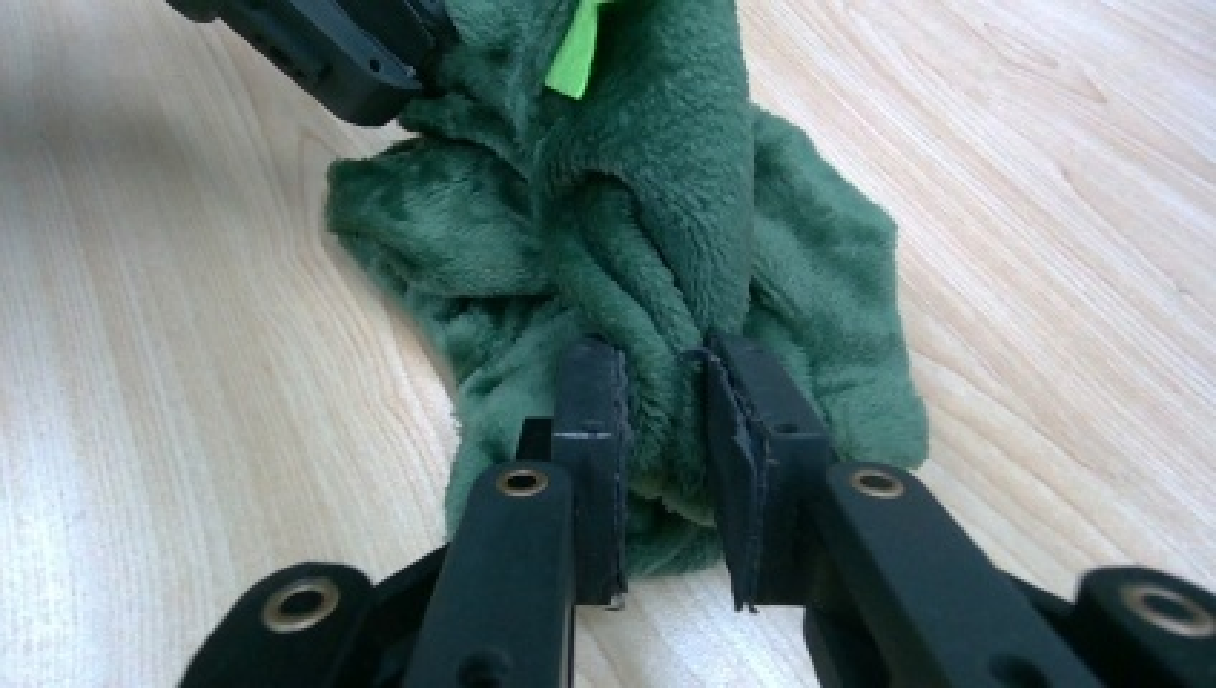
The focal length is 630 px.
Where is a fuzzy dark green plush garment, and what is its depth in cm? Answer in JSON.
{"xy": [632, 213], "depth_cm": 11.0}
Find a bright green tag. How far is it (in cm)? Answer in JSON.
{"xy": [569, 78], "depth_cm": 10.8}
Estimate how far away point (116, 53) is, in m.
0.236
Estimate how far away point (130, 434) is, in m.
0.160
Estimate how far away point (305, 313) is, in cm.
18.1
